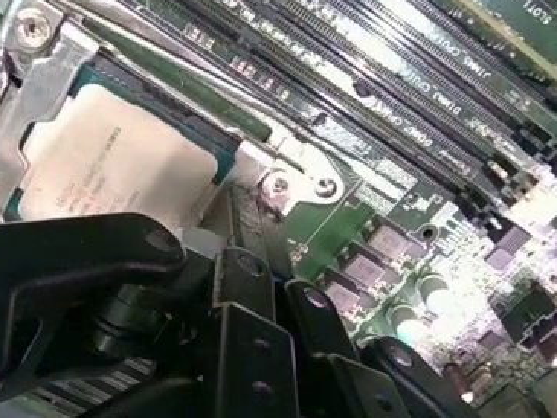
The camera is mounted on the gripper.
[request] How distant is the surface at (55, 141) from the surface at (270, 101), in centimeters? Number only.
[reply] 5.4
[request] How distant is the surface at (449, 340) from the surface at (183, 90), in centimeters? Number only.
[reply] 11.1
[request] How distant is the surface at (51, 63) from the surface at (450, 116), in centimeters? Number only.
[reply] 9.8
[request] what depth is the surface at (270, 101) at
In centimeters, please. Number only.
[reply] 15.3
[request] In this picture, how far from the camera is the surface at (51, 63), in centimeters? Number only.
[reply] 13.8
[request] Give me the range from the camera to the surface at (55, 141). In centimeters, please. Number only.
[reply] 14.5
